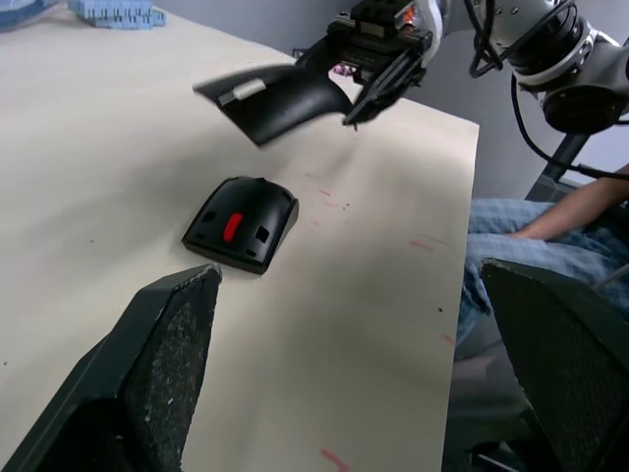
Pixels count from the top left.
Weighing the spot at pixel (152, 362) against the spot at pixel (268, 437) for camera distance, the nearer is the spot at pixel (152, 362).
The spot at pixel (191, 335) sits 0.080 meters from the camera.
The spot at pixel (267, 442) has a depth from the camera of 0.167 meters.
